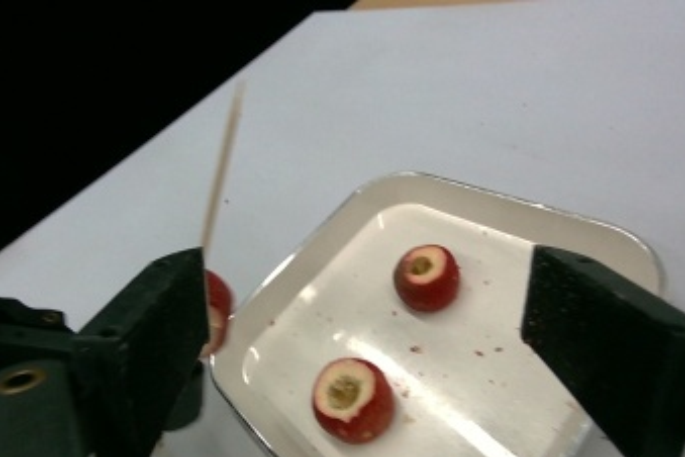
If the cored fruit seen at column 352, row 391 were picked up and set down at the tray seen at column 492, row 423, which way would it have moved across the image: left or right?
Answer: Right
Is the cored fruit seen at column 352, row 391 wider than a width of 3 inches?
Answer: Nope
